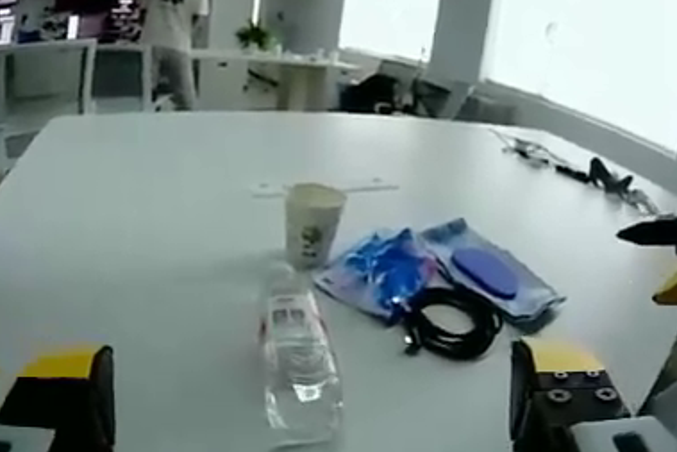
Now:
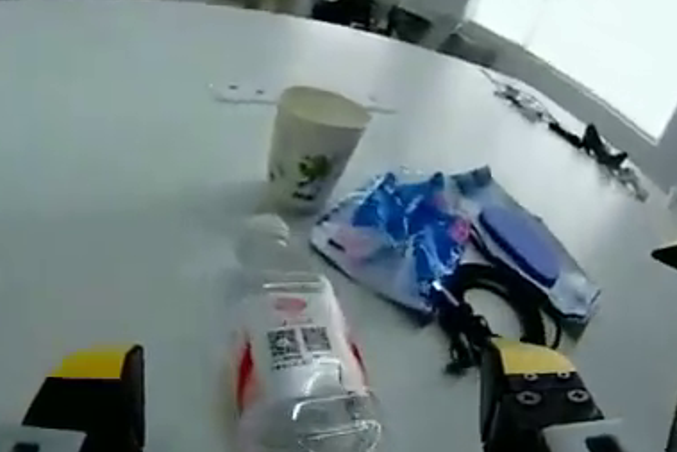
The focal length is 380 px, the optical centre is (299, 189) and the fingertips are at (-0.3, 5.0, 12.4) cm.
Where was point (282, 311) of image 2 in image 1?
[279, 304]
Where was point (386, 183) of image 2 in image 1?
[373, 240]
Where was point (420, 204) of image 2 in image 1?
[390, 250]
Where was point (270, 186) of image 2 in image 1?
[288, 250]
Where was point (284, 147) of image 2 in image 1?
[292, 224]
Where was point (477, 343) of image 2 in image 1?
[429, 336]
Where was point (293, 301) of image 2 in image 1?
[288, 299]
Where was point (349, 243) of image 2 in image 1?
[336, 279]
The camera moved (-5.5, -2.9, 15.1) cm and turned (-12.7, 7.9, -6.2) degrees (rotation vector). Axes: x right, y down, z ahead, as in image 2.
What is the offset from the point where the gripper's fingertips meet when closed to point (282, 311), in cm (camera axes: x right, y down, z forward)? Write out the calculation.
Match in image 1: (279, 304)
Lens distortion: small
Without the rotation = (279, 304) rotated by (12.7, -7.9, 6.2) degrees = (220, 212)
Disparity in y = 212 − 311 = -99 px
Pixels from centre = 212 − 189 = 23 px
Depth = (focal length × move down − pixels from centre × move ahead) / disparity = (380 × (-2.9) − 23 × 15.1) / (-99) = (-1102 − 347.3) / (-99) = -1449.3 / (-99) = 14.6 cm
Right of the camera ≈ -0.7 cm
Down from the camera ≈ 4.9 cm
From the fingertips = (right, down, depth) − fingertips = (-0.7, 4.9, 14.6) − (-0.3, 5.0, 12.4) = (-0.4, -0.1, 2.2) cm
Would closing now pinch that exact spot? no
